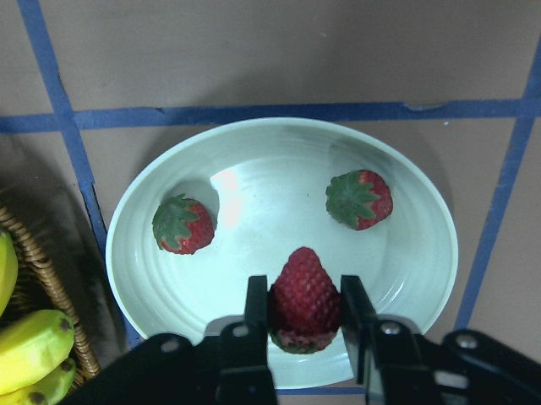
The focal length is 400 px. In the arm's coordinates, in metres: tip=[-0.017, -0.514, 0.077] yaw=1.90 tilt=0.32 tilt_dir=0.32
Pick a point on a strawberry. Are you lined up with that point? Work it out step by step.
Strawberry: pixel (303, 307)
Where the gripper would land: (305, 297)
Gap right in the picture ≈ -0.002 m
Gap up in the picture ≈ 0.007 m (measured in the arm's xy plane; from this camera angle, the point appears below the landing spot)
Picture right, in the arm's axes = (cos(yaw), sin(yaw)) = (cos(1.90), sin(1.90)) = (-0.323, 0.946)
Picture up, in the arm's axes = (-sin(yaw), cos(yaw)) = (-0.946, -0.323)
Move = gap right · picture right + gap up · picture up = -0.002 · (-0.323, 0.946) + 0.007 · (-0.946, -0.323) = (-0.006, -0.004) m
Goal = tip + move = (-0.017, -0.514) + (-0.006, -0.004) = (-0.023, -0.518) m
Length of the move = √((-0.006)² + (-0.004)²) = 0.007 m
Lined up (within 0.02 m)? 0.007 < 0.02, so yes
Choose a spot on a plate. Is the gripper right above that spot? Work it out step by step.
Plate: pixel (259, 173)
Where the gripper would land: (305, 297)
Gap right in the picture ≈ -0.022 m
Gap up in the picture ≈ 0.020 m
Picture right, in the arm's axes = (cos(yaw), sin(yaw)) = (cos(1.90), sin(1.90)) = (-0.323, 0.946)
Picture up, in the arm's axes = (-sin(yaw), cos(yaw)) = (-0.946, -0.323)
Move = gap right · picture right + gap up · picture up = -0.022 · (-0.323, 0.946) + 0.020 · (-0.946, -0.323) = (-0.012, -0.027) m
Goal = tip + move = (-0.017, -0.514) + (-0.012, -0.027) = (-0.029, -0.541) m
Length of the move = √((-0.012)² + (-0.027)²) = 0.030 m
Lined up (within 0.02 m)? 0.030 ≥ 0.02, so no
